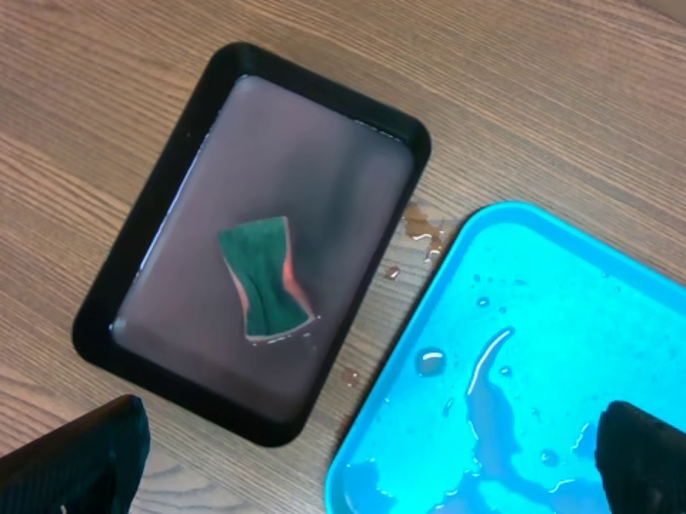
Judge whether point <199, 303> lies more than 26 cm away from the camera.
a. Yes
b. No
Answer:
a
From point <199, 303>, how far is point <610, 230>?
a. 23.6 cm
b. 35.1 cm
Answer:
b
Estimate depth: point <189, 384>.
a. 228.5 cm
b. 125.7 cm
c. 69.1 cm
d. 38.0 cm
Answer:
d
What's the distance from my viewpoint to point <548, 83>?
a. 75.1 cm
b. 142.9 cm
c. 39.5 cm
Answer:
c
Estimate depth: point <610, 230>.
a. 62.8 cm
b. 23.1 cm
c. 38.1 cm
Answer:
c
If I'm looking through this camera, how far away is point <106, 263>?
a. 23.5 cm
b. 35.4 cm
Answer:
b
